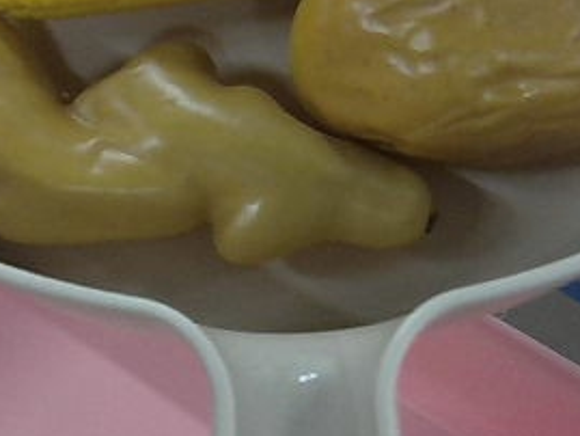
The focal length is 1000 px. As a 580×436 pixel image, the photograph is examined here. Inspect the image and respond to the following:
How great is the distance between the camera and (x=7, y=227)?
0.199m

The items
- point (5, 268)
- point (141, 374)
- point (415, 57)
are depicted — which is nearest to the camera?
point (5, 268)

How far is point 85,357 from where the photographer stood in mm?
447

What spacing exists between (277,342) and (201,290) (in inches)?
2.27

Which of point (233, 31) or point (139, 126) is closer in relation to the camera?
point (139, 126)

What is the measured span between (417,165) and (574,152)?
0.107 feet

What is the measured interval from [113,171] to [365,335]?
2.58 inches

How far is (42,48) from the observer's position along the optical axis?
0.220 meters

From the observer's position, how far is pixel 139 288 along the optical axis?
0.710 ft

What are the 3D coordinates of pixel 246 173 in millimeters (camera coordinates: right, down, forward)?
(-9, -9, 199)

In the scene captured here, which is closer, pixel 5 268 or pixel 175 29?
pixel 5 268

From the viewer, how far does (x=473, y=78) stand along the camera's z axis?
19.3 cm

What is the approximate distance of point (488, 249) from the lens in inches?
8.59

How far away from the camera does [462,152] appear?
8.13 inches

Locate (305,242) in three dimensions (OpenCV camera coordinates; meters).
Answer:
(0.003, 0.005, 0.209)

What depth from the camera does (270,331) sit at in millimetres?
213

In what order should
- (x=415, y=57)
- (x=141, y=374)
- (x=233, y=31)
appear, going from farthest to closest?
(x=141, y=374) → (x=233, y=31) → (x=415, y=57)

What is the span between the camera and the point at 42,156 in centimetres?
19.8

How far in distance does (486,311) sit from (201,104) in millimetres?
69

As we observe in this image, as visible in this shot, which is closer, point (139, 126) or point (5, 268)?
point (5, 268)

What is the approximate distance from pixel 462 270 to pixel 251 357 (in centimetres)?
7.2

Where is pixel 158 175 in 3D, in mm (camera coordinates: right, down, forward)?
(-26, -8, 198)
